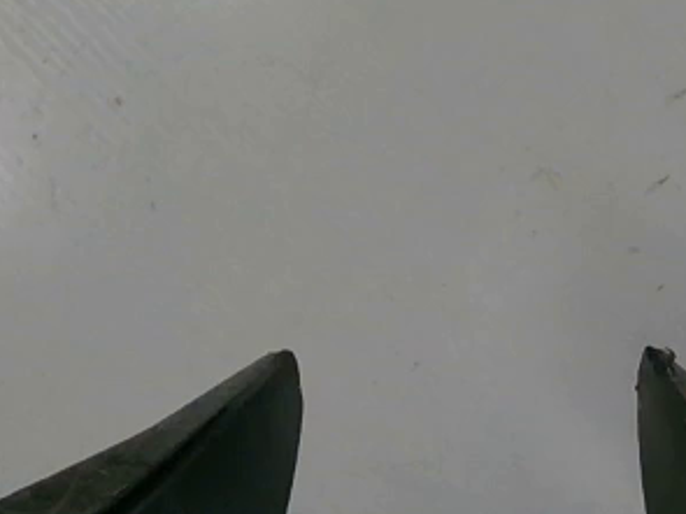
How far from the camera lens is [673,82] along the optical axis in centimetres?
35.4

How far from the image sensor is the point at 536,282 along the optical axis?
0.36 m

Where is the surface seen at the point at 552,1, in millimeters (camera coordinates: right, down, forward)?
(81, -100, 349)

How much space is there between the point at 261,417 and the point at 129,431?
0.25 meters

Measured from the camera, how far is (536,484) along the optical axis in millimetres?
372

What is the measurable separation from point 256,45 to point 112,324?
11.7cm

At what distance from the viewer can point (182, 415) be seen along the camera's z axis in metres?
0.12

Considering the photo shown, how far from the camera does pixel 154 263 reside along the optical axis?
357 mm

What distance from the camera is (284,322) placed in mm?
361

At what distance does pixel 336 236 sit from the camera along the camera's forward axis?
35.8 cm

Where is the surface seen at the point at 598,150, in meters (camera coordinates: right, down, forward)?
(0.102, -0.043, 0.357)

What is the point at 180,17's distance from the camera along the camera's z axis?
0.35 metres

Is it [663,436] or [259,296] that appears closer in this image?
[663,436]

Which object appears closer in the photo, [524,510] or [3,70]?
[3,70]

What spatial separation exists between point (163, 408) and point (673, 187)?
0.719 feet

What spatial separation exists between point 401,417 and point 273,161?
4.41 inches

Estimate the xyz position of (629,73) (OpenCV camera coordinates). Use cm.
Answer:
(11.4, -7.4, 35.4)

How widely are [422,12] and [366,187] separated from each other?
0.229 ft

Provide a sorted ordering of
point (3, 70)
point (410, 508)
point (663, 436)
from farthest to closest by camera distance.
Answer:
1. point (410, 508)
2. point (3, 70)
3. point (663, 436)

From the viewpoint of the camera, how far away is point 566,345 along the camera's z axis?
1.200ft

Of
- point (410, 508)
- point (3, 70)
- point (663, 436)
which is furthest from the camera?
point (410, 508)

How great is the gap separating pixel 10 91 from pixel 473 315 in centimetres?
18.8

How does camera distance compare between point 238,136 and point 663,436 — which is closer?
point 663,436
